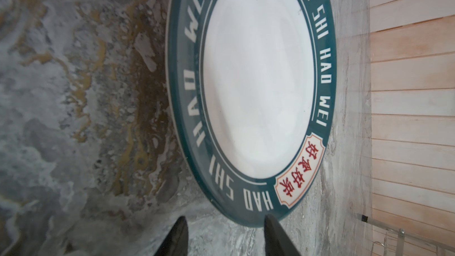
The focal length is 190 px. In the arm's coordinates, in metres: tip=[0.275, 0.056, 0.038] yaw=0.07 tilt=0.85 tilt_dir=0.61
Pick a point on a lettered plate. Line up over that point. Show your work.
Lettered plate: pixel (251, 44)
Where the gripper would land: (191, 206)
Offset right in the picture ≈ 0.043 m
Offset up in the picture ≈ 0.096 m
Picture right, in the arm's axes = (cos(yaw), sin(yaw)) = (cos(0.07), sin(0.07)) = (0.998, 0.070)
Picture up, in the arm's axes = (-sin(yaw), cos(yaw)) = (-0.070, 0.998)
Move = offset right × picture right + offset up × picture up = 0.043 × (0.998, 0.070) + 0.096 × (-0.070, 0.998) = (0.036, 0.099) m
New position = tip + move = (0.275, 0.056) + (0.036, 0.099) = (0.311, 0.155) m
Length of the move = √(0.036² + 0.099²) = 0.105 m
Lined up already (within 0.02 m)? 0.105 ≥ 0.02, so no
